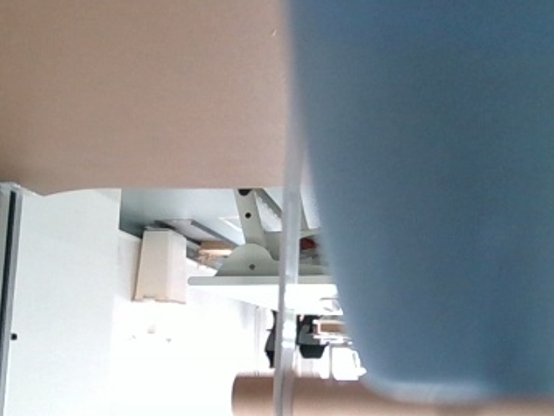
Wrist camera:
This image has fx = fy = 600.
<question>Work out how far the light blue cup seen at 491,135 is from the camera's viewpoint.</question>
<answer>around 5.8 inches</answer>
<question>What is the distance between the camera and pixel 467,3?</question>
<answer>around 6.2 inches</answer>
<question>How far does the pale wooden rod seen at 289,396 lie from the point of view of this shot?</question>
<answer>around 6.1 inches</answer>
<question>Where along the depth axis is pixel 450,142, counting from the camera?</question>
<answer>around 5.8 inches</answer>
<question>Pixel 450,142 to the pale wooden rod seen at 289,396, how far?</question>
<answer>around 3.0 inches</answer>
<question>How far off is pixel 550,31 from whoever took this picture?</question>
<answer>around 6.0 inches</answer>
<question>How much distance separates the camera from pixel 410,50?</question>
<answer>around 6.1 inches</answer>
